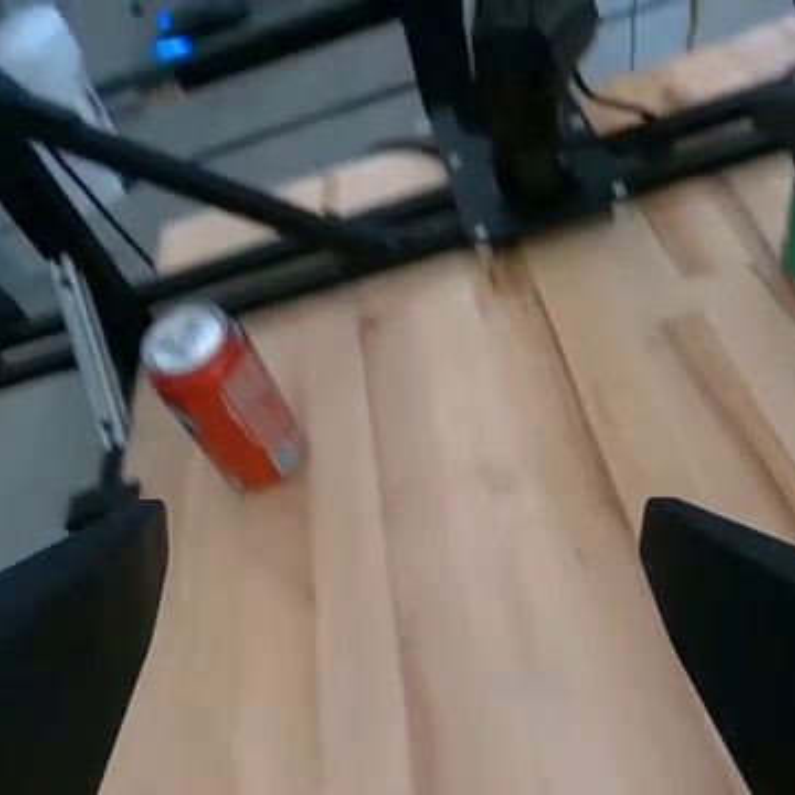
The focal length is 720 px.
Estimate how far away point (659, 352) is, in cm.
46.2
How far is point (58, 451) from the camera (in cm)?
184.3
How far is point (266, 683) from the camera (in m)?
0.403
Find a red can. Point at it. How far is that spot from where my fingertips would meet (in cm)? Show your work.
Where the fingertips would meet: at (412, 523), depth ≈ 10.9 cm
Red can: at (224, 396), depth ≈ 42.2 cm
Ahead = object depth − fingertip depth = 42.2 − 10.9 = 31.3 cm
Right of the fingertips ≈ -8.1 cm
Down from the fingertips ≈ -2.1 cm
Total distance = √(ahead² + right² + down²) = √(31.3² + (-8.1)² + (-2.1)²) = 32.4 cm
